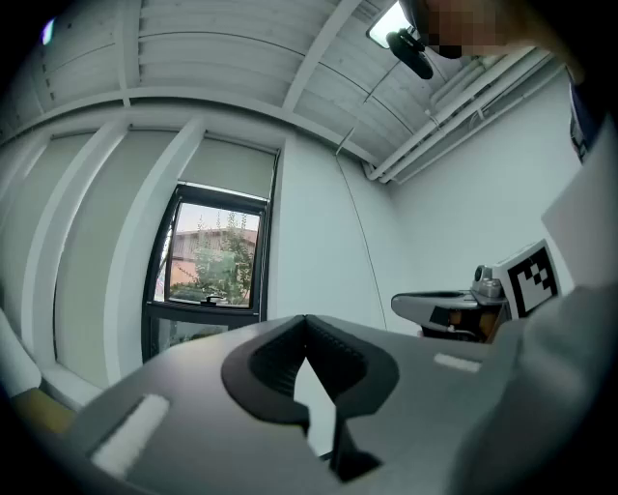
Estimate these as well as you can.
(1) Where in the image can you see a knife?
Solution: Not in view
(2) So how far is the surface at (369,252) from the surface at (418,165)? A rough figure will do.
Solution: 1362 mm
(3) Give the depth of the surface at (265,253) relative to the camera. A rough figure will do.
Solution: 977 mm
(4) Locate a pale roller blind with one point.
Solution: (226,164)
